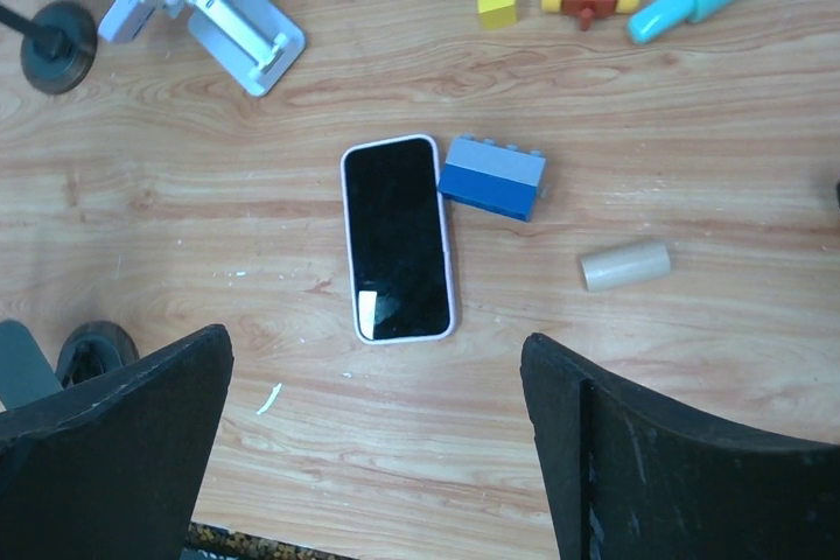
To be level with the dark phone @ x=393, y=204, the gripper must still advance 20 centimeters.
